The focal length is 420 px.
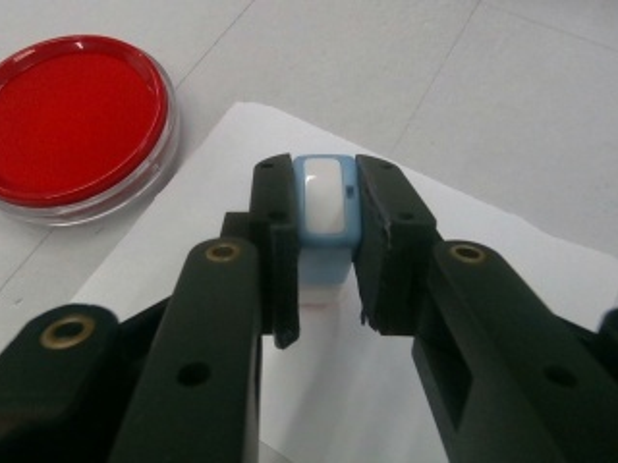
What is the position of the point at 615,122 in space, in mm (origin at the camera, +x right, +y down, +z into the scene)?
(119, -42, 166)

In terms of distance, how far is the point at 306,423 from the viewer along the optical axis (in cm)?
11.9

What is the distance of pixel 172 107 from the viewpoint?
0.15 metres

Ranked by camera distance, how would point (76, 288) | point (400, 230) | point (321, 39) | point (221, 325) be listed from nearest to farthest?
1. point (221, 325)
2. point (400, 230)
3. point (76, 288)
4. point (321, 39)

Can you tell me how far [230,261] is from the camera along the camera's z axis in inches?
3.01

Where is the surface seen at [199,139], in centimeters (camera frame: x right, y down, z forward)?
(-4.3, -3.6, 16.1)

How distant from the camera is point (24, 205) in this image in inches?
5.26

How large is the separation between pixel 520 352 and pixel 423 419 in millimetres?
74

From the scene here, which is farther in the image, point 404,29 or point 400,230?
point 404,29

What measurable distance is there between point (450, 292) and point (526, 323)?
12 millimetres

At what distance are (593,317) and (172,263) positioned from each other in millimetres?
135

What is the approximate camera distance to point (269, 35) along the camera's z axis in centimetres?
18.6

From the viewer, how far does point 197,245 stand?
0.08 meters

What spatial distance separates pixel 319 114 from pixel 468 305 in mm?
118

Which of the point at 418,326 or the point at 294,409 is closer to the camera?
the point at 418,326

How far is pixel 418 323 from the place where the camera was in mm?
90

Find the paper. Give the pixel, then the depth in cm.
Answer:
(557, 271), 13.9 cm

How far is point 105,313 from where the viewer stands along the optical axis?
0.209 ft
